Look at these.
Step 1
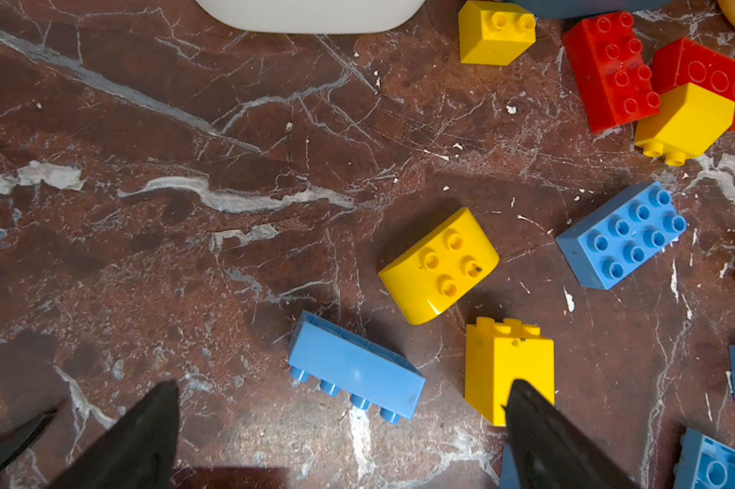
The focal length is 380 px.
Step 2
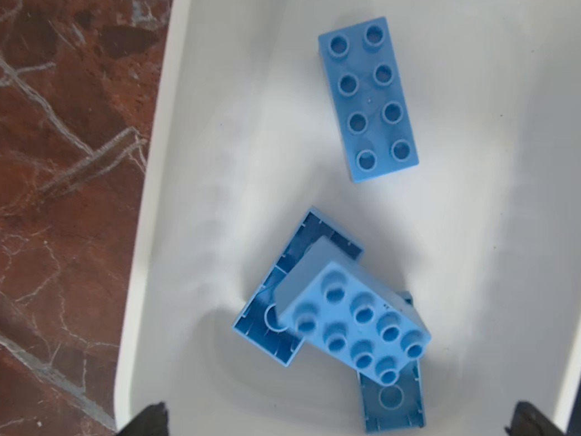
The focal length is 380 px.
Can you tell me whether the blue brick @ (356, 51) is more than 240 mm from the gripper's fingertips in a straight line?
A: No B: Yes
A

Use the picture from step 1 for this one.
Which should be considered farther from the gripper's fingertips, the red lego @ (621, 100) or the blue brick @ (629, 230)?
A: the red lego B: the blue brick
A

